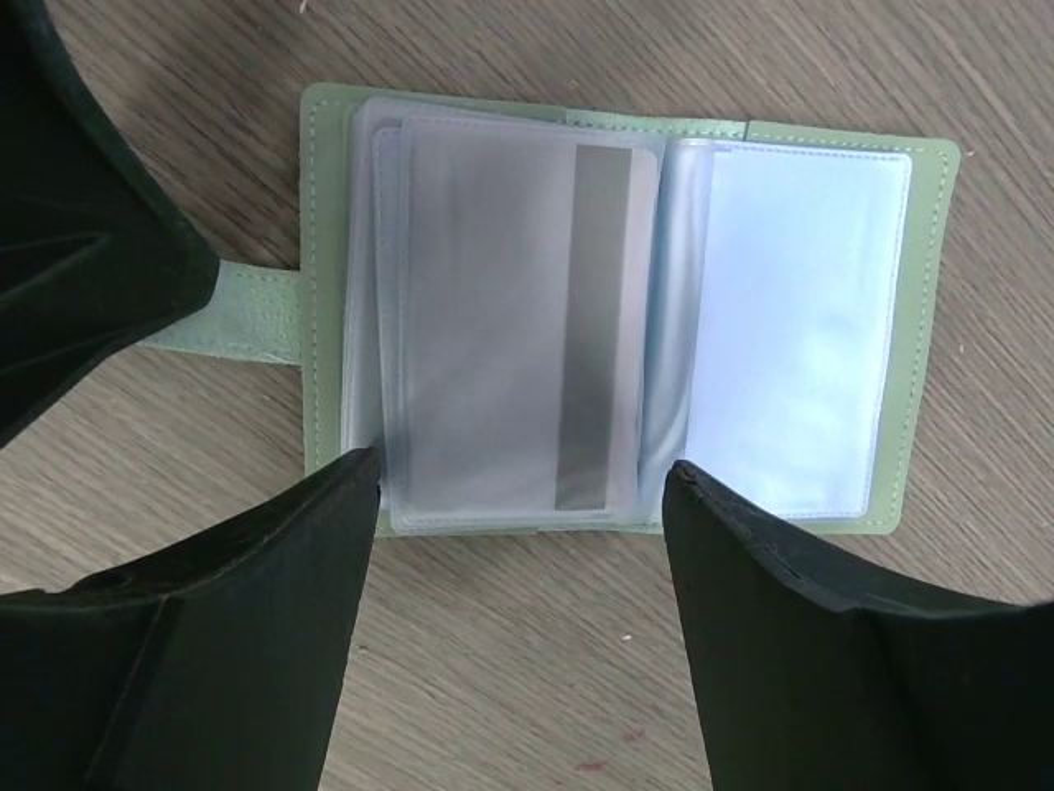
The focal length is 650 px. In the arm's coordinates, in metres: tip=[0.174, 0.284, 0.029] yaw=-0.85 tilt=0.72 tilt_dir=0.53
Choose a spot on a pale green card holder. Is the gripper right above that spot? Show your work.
Pale green card holder: at (265, 313)
Going straight down, the gripper lands at: (513, 464)
Gap right in the picture ≈ -0.056 m
Gap up in the picture ≈ 0.036 m
Picture right, in the arm's axes = (cos(yaw), sin(yaw)) = (cos(-0.85), sin(-0.85)) = (0.660, -0.751)
Picture up, in the arm's axes = (-sin(yaw), cos(yaw)) = (0.751, 0.660)
Move = gap right × picture right + gap up × picture up = -0.056 × (0.660, -0.751) + 0.036 × (0.751, 0.660) = (-0.010, 0.066) m
Goal = tip + move = (0.174, 0.284) + (-0.010, 0.066) = (0.164, 0.350) m
Distance to move = √((-0.010)² + 0.066²) = 0.067 m
Lined up (within 0.02 m)? 0.067 ≥ 0.02, so no
